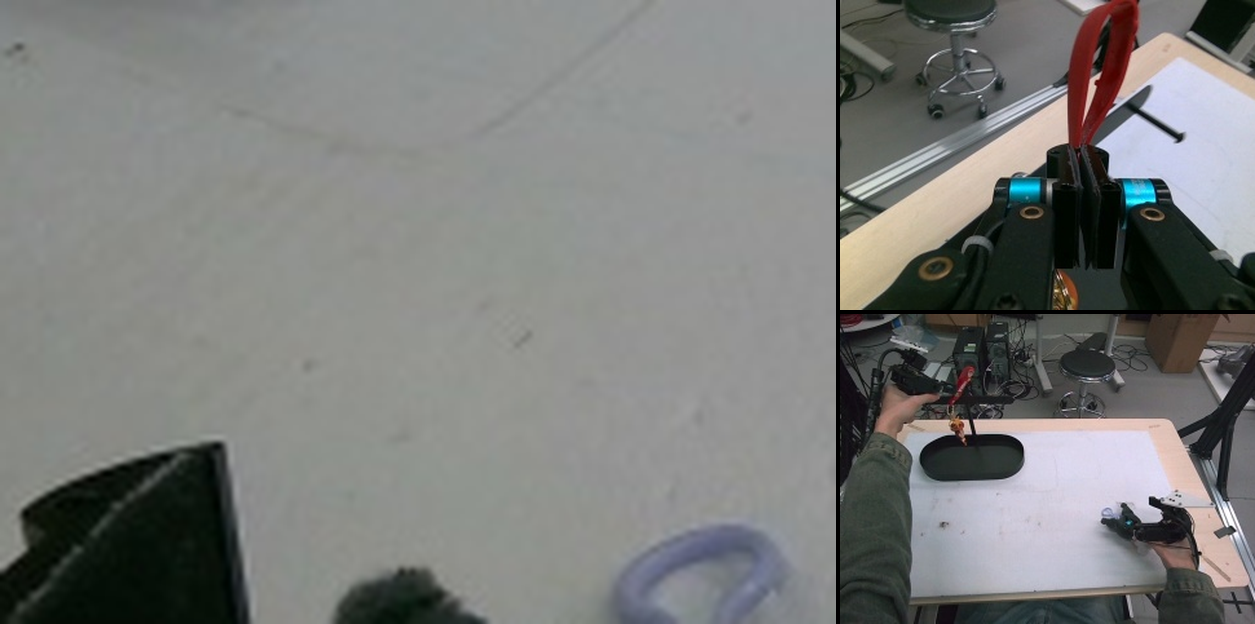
Question: I want to know how far pixel (522, 322) is from the camera. Report lengths in cm.
Answer: 24.9

Question: Which is the more faraway one, pixel (833, 317) or the pale lilac clip at (700, 605)?
Answer: pixel (833, 317)

Question: Tell me the distance from the viewpoint to pixel (616, 212). Report lengths in cm.
Answer: 27.1

Question: Of the two, pixel (79, 322) and pixel (323, 489), which one is farther back?
Answer: pixel (79, 322)

Question: Need the closer of pixel (58, 301) and pixel (362, 444) to the camera.
Answer: pixel (362, 444)

Question: Straight-line distance, the pale lilac clip at (700, 605) to pixel (79, 322)? Report lengths in cm.
Answer: 15.9

Question: Compute the norm of the vector from pixel (616, 212) to pixel (323, 489). Report lengths in cm.
Answer: 9.3

